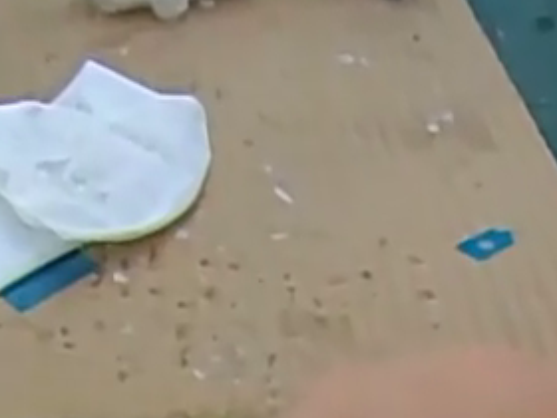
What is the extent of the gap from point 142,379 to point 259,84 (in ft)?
0.465

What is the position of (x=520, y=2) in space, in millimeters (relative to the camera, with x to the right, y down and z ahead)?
(93, -79, 497)

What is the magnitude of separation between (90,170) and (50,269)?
34 millimetres

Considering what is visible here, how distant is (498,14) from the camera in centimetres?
48.0

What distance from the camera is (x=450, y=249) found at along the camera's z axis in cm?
32.3

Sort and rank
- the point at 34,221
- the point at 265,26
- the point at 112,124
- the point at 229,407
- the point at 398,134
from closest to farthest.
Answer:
the point at 229,407
the point at 34,221
the point at 112,124
the point at 398,134
the point at 265,26

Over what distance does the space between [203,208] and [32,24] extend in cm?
11.4

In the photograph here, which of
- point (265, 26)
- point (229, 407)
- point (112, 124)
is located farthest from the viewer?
point (265, 26)

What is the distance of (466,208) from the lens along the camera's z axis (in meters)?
0.344

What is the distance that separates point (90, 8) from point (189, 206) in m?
0.125

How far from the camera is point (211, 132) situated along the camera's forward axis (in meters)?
0.359

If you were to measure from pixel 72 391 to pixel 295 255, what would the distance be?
70 mm

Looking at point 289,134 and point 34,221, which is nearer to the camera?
point 34,221

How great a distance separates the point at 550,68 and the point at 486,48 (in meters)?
0.023

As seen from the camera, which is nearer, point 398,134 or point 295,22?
point 398,134

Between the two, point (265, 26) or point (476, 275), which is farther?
point (265, 26)

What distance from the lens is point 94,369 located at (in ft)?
0.905

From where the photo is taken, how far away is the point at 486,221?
33.8 cm

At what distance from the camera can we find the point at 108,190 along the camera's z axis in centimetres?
32.0

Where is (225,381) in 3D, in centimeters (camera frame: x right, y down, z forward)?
(-1.1, 3.6, 27.6)

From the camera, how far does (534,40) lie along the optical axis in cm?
46.7

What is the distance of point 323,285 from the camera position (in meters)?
0.307

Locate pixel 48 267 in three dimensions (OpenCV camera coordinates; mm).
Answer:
(-53, 13, 301)
